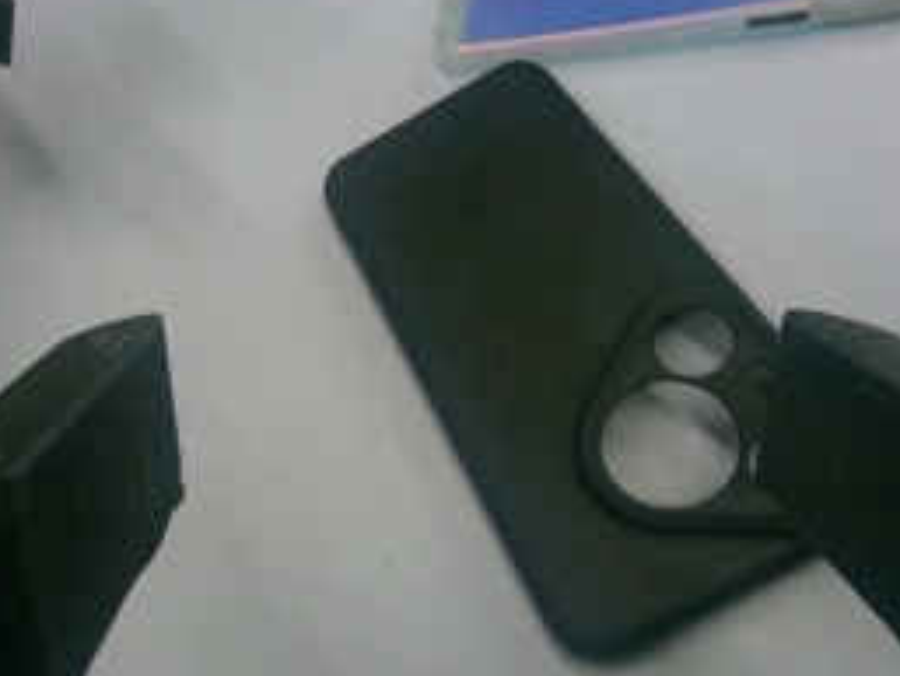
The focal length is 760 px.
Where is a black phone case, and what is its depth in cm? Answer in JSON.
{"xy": [534, 260], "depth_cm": 19.6}
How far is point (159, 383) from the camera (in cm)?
9.4
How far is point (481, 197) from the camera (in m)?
0.211
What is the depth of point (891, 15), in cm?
20.6
